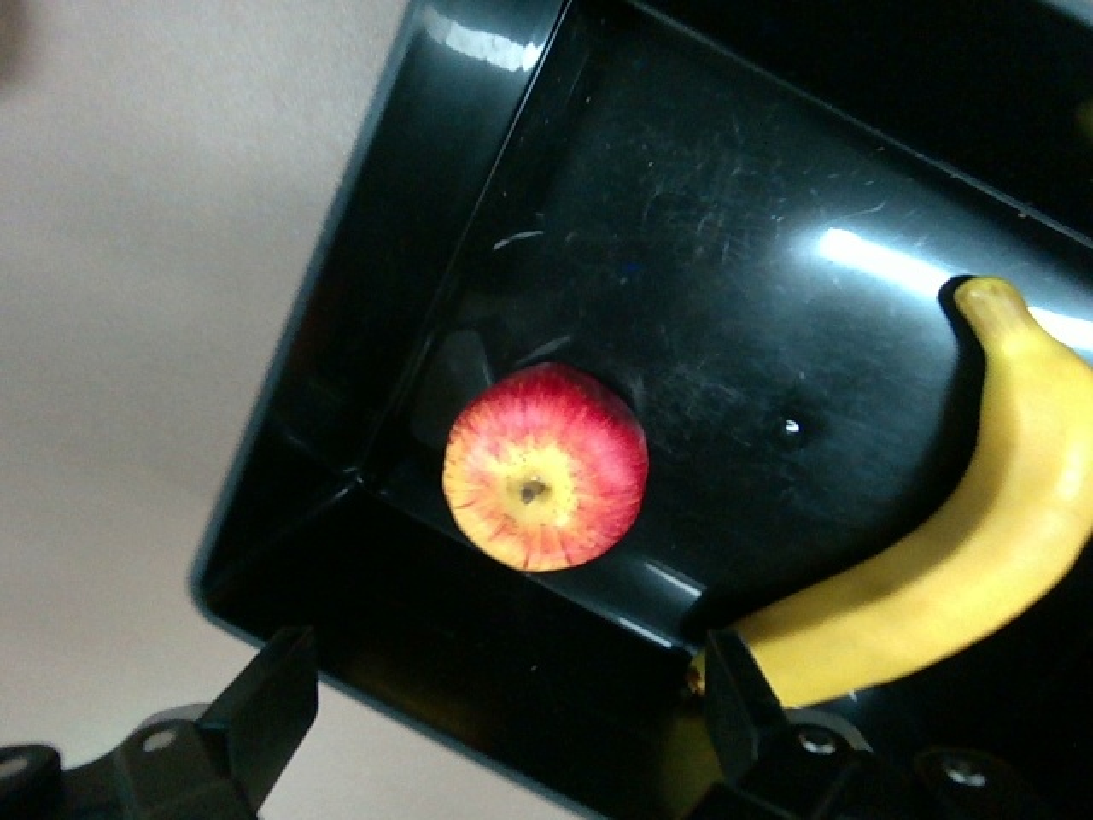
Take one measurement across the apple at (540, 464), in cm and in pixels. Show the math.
Actual size ≈ 6.6 cm
Edge pixels: (475, 399), (618, 542)
Apparent size = √((618 − 475)² + (542 − 399)²) = 202 px
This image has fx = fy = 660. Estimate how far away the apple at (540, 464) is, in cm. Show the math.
Distance from the camera = focal length × actual size ÷ apparent size = 660 × 6.6 ÷ 202 = 21.6 cm
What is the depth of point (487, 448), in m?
0.213
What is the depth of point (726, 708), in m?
0.133
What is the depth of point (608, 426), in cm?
21.4
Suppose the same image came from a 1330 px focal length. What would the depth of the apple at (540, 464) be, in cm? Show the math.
Distance from the camera = focal length × actual size ÷ apparent size = 1330 × 6.6 ÷ 202 = 43.5 cm
